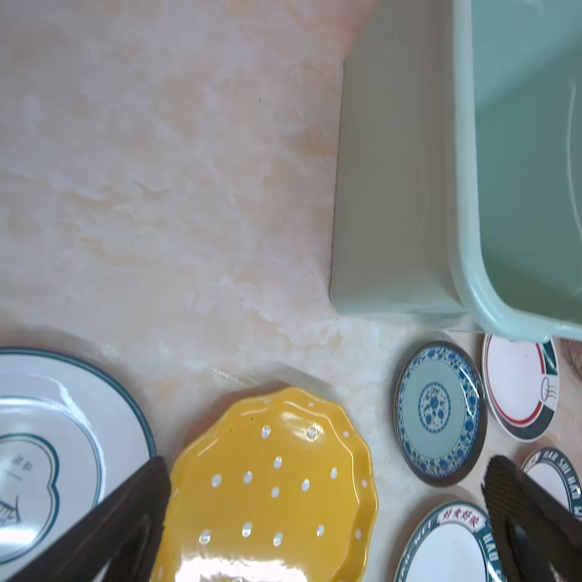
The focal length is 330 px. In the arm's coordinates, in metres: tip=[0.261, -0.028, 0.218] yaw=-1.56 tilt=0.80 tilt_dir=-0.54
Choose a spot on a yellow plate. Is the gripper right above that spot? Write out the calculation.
Yellow plate: pixel (273, 484)
Spot straight below the gripper: (205, 395)
Offset right in the image ≈ 0.060 m
Offset up in the image ≈ -0.073 m
Image right, in the arm's axes = (cos(yaw), sin(yaw)) = (cos(-1.56), sin(-1.56)) = (0.011, -1.000)
Image up, in the arm's axes = (-sin(yaw), cos(yaw)) = (1.000, 0.011)
Move = offset right * image right + offset up * image up = 0.060 * (0.011, -1.000) + (-0.073) * (1.000, 0.011) = (-0.072, -0.061) m
Goal = tip + move = (0.261, -0.028) + (-0.072, -0.061) = (0.189, -0.089) m
Length of the move = sqrt((-0.072)^2 + (-0.061)^2) = 0.094 m
Lined up (within 0.02 m)? 0.094 >= 0.02, so no
